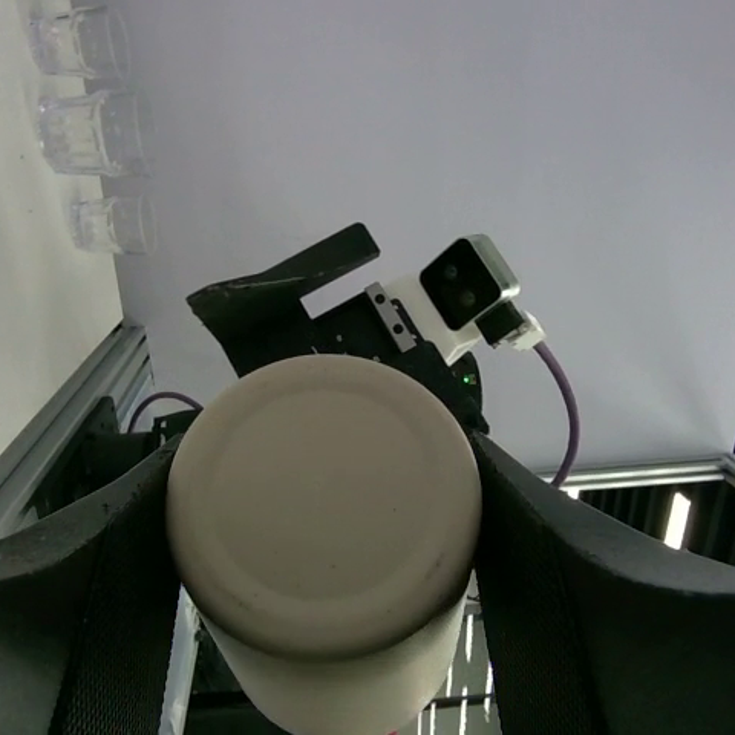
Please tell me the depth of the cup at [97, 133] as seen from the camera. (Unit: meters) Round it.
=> about 0.53 meters
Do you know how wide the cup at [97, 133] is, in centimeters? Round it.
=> about 7 centimeters
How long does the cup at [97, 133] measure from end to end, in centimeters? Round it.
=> about 10 centimeters
